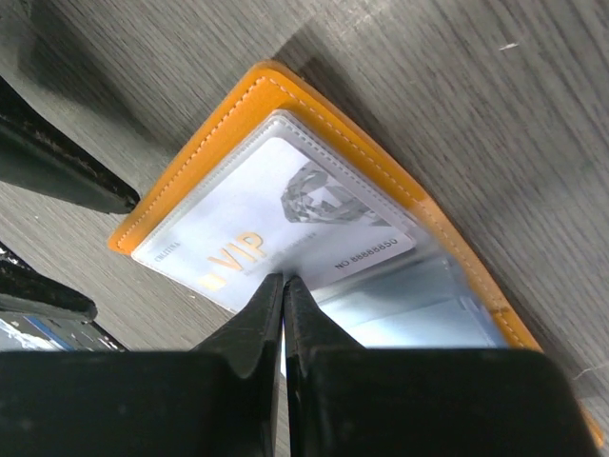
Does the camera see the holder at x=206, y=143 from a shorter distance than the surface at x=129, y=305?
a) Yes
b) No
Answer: a) Yes
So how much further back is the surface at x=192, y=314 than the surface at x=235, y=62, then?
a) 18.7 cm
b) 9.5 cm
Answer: b) 9.5 cm
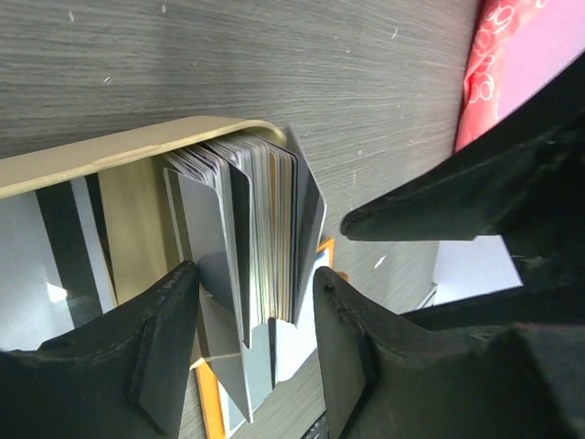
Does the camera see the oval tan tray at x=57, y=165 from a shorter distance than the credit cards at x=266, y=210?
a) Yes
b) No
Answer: a) Yes
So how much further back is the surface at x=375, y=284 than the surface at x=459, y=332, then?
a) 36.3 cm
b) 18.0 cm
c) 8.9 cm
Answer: a) 36.3 cm
